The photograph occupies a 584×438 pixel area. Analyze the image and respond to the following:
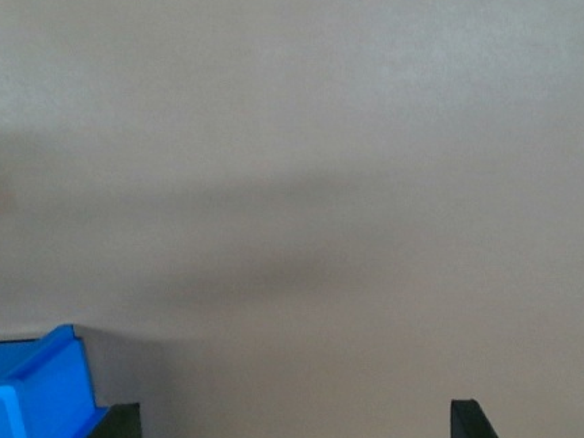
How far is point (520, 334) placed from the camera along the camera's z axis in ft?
1.895

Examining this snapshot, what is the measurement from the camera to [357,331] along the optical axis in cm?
60.8

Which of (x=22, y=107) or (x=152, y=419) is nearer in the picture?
(x=22, y=107)

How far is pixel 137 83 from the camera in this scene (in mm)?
584

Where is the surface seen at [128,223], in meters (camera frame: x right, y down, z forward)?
(-0.189, 0.005, 0.623)

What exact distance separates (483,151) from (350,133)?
0.142 m

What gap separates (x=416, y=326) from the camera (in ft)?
1.954

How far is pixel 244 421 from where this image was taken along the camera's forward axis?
0.659 metres

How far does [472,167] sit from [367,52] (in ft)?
0.536

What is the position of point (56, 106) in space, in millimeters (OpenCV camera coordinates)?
(-263, -126, 605)

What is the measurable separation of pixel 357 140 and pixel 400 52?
10.0 centimetres

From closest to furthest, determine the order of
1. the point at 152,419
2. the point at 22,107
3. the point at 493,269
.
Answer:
the point at 493,269 < the point at 22,107 < the point at 152,419

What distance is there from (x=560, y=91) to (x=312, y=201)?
0.282m

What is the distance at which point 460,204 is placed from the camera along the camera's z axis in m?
0.556

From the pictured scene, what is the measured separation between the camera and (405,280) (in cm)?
58.5

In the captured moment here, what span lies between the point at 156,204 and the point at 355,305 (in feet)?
0.841

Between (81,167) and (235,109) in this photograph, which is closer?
(235,109)

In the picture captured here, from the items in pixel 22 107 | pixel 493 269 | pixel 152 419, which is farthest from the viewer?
pixel 152 419

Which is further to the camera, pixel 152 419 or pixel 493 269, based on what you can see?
pixel 152 419

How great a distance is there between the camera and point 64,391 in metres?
0.621

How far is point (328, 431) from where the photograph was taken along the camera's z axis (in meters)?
0.644

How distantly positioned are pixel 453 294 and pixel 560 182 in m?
0.167

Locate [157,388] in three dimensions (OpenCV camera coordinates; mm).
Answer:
(-167, 212, 668)
